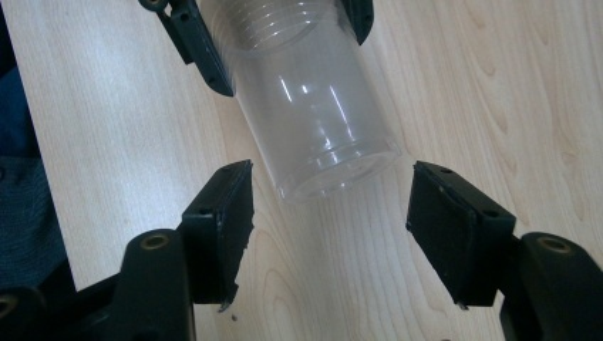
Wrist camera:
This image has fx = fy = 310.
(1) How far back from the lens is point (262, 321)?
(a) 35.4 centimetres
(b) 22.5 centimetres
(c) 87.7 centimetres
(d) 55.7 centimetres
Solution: (b) 22.5 centimetres
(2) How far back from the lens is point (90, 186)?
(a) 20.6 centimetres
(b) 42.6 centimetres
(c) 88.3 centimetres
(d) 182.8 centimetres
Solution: (a) 20.6 centimetres
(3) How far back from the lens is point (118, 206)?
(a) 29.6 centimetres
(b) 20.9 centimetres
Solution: (b) 20.9 centimetres
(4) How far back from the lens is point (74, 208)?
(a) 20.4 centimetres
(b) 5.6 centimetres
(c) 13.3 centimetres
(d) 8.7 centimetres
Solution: (a) 20.4 centimetres
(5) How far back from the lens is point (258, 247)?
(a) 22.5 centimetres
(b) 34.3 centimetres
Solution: (a) 22.5 centimetres
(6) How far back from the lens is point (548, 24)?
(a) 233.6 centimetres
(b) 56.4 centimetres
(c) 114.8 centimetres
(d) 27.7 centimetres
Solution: (d) 27.7 centimetres
